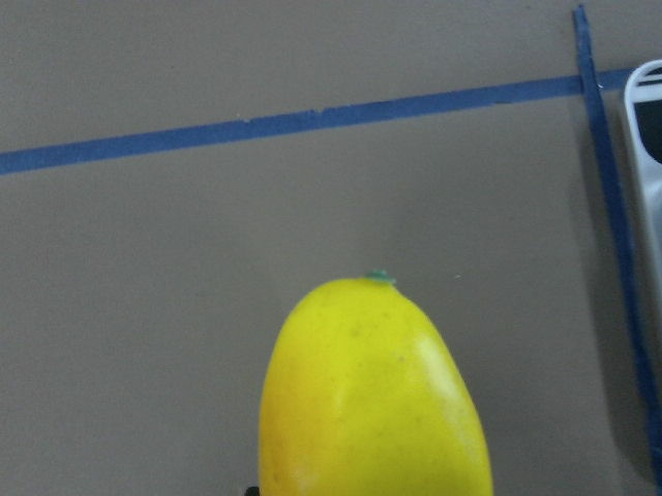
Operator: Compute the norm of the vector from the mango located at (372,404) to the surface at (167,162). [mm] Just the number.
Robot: 149
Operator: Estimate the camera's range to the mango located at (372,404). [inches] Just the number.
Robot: 5
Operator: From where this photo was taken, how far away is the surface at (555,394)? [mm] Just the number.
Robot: 222
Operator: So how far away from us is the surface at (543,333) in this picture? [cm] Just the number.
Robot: 22
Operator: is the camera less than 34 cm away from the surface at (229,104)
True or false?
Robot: true
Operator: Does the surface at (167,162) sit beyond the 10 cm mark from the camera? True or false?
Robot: true
